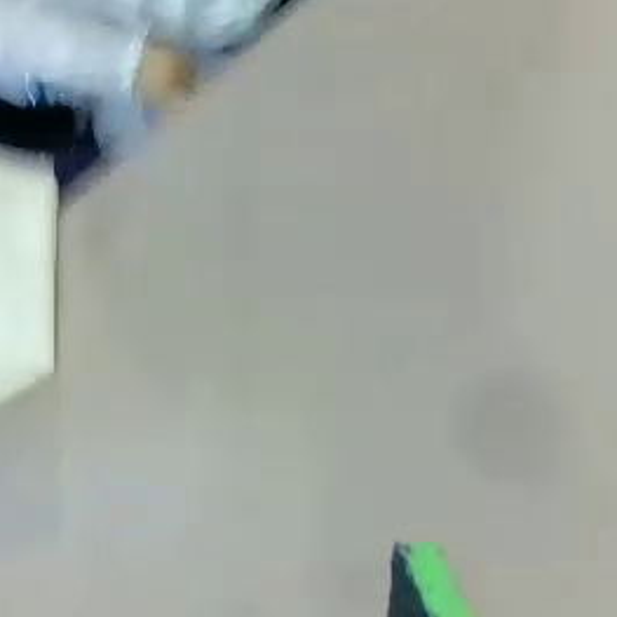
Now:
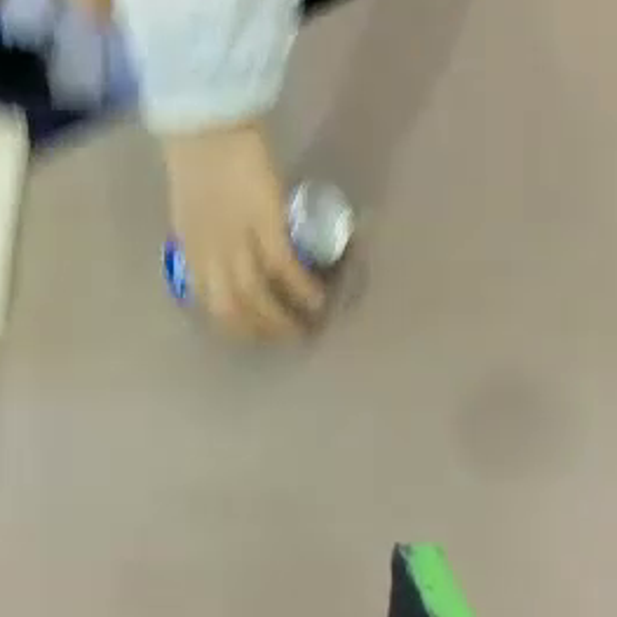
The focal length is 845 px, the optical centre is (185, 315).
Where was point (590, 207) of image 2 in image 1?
[520, 147]
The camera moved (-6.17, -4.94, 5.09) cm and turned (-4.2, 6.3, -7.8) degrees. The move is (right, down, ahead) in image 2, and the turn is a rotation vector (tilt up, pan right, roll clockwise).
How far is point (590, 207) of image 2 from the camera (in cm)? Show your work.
In image 1: (520, 147)
Lens distortion: too large to triangulate
Depth: about 41.8 cm
